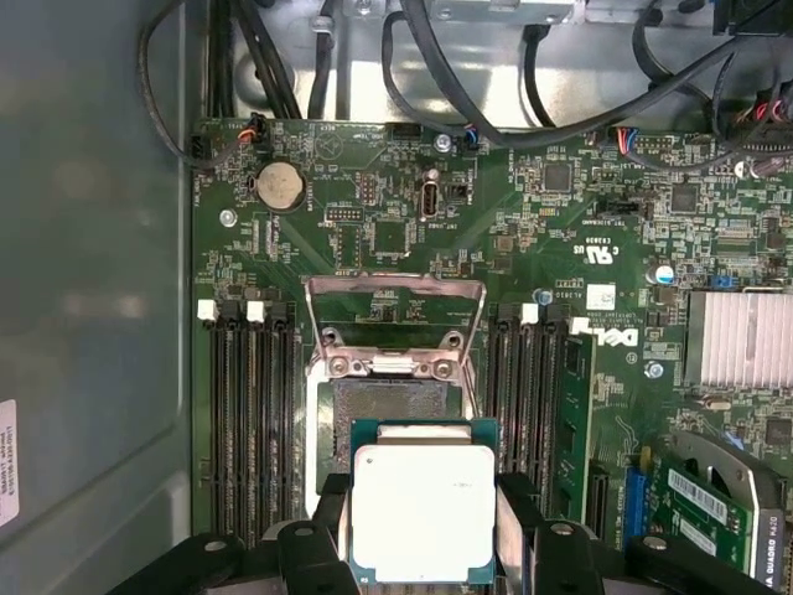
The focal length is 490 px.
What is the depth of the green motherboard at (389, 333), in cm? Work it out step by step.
True size ≈ 22.7 cm
Endpoints: (195, 330), (686, 338)
Size in pixels = √((686 - 195)² + (338 - 330)²) = 491 px
Depth = focal length × true size / size in pixels = 490 × 22.7 / 491 = 22.7 cm
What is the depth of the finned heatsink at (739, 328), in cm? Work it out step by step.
True size ≈ 4.2 cm
Endpoints: (739, 293), (739, 387)
Size in pixels = 387 - 293 = 94 px
Depth = focal length × true size / size in pixels = 490 × 4.2 / 94 = 21.9 cm
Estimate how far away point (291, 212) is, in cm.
22.2
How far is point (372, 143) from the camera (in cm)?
22.1
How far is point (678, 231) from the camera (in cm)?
22.4
